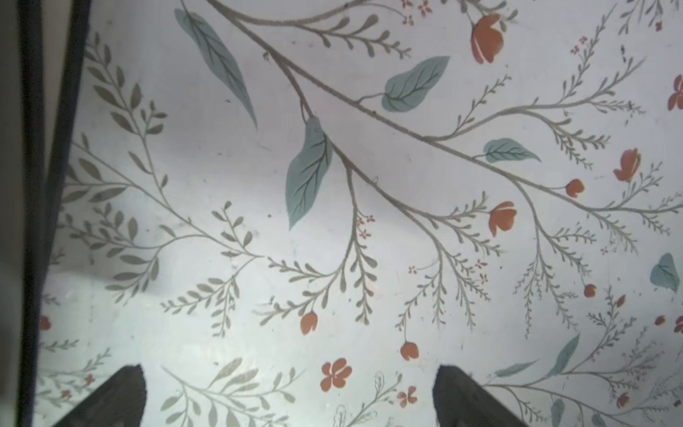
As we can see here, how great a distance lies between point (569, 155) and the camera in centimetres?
16.6

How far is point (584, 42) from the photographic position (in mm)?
153

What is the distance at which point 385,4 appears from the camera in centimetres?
11.5

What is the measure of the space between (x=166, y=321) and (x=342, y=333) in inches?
3.05

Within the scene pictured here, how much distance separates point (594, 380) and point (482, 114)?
18.4 centimetres

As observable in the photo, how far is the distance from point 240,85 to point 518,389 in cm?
21.5

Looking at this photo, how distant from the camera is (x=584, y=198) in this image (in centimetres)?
17.8

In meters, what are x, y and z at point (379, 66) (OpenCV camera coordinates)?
(0.013, -0.053, 0.120)

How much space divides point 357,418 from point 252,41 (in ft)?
0.558

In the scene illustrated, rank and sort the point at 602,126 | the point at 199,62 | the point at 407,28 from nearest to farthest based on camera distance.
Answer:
1. the point at 199,62
2. the point at 407,28
3. the point at 602,126

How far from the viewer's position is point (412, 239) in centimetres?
14.6

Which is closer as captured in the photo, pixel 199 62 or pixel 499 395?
pixel 199 62

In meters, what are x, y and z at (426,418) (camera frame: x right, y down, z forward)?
(0.044, 0.105, 0.179)

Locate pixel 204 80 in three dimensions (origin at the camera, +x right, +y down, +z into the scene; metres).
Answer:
(-0.048, -0.043, 0.098)

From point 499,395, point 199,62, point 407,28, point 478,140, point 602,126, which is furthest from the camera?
point 499,395

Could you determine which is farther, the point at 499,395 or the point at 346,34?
the point at 499,395

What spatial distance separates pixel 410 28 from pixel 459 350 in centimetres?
14.7

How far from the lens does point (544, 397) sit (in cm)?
20.9

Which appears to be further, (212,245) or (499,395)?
(499,395)

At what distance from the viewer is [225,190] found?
0.359 ft

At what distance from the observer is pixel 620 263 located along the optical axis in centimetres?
20.0

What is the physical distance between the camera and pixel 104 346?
105 mm

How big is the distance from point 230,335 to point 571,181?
17.6 centimetres
